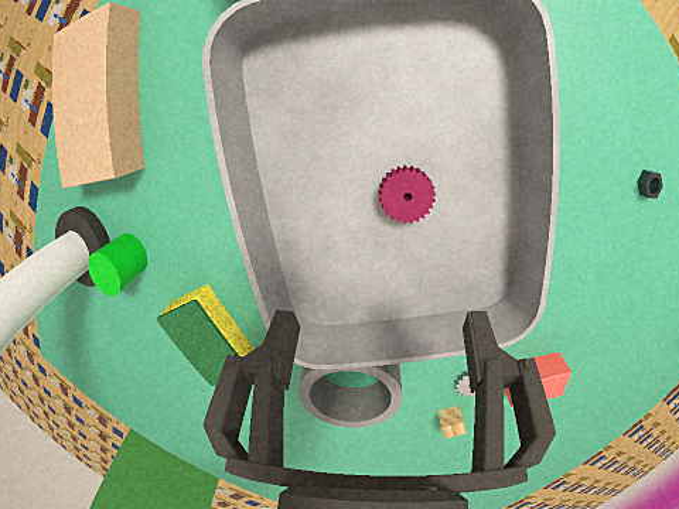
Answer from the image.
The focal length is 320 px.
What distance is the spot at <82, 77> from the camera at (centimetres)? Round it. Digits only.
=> 18
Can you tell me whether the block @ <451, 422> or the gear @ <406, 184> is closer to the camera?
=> gear
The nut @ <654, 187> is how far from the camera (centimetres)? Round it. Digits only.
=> 20
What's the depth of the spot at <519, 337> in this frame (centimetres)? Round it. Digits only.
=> 22
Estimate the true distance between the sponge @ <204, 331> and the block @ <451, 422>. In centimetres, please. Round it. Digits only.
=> 29
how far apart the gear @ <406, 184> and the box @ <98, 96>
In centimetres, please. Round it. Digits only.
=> 26
